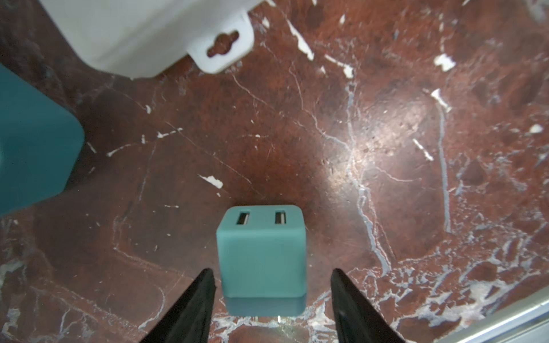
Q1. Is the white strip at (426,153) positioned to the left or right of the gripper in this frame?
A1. Right

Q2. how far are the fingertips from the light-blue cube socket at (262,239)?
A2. 2.6 cm

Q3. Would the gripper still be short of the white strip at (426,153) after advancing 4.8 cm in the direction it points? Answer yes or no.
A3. No

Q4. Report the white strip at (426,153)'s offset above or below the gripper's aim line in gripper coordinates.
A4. Up: 5.2 cm

